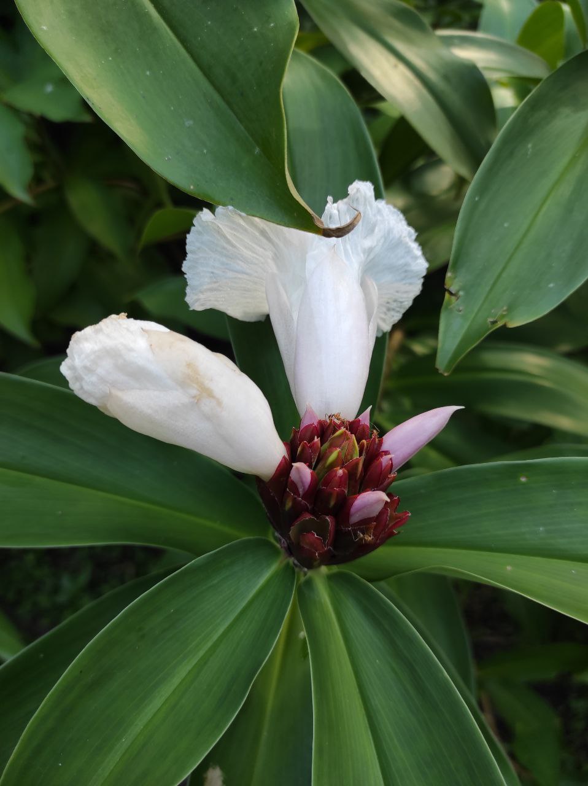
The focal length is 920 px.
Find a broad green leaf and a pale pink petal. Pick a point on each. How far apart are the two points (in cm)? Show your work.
Broad green leaf: pixel (315, 181), depth ≈ 33.3 cm
Pale pink petal: pixel (416, 433), depth ≈ 28.1 cm
Difference in the image plane ≈ 9.4 cm
Depth difference = 33.3 − 28.1 = 5.2 cm
Total distance = √(difference in the image plane² + depth difference²) = √(9.4² + 5.2²) = 10.7 cm
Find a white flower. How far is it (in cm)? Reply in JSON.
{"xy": [311, 288], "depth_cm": 28.2}
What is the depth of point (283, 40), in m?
0.261
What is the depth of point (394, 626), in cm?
29.3
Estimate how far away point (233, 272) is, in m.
0.297
